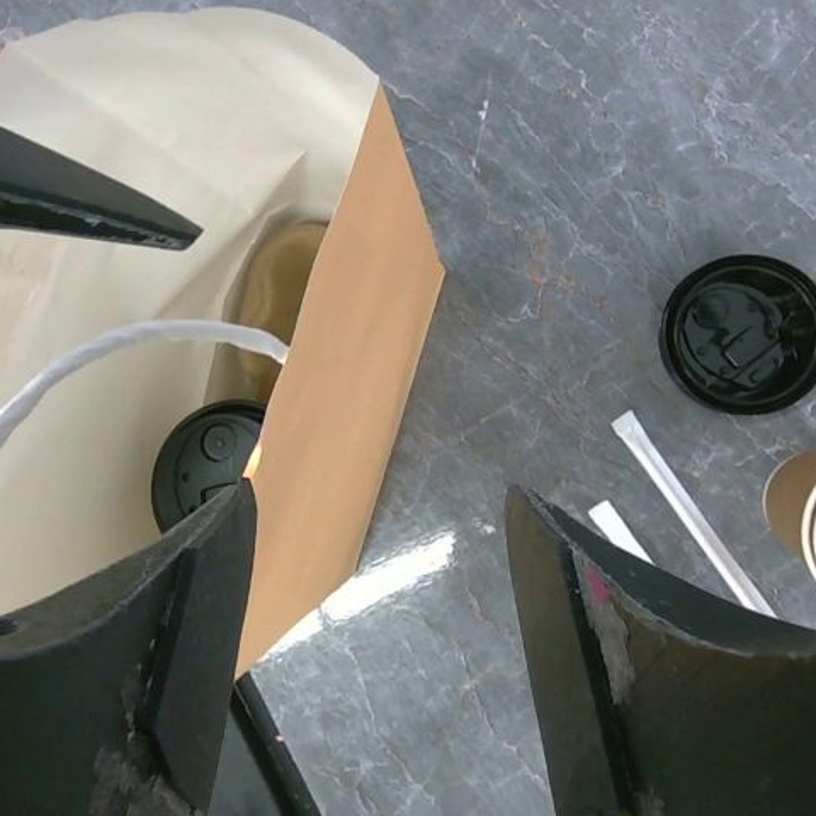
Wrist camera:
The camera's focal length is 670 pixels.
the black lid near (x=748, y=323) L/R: Right.
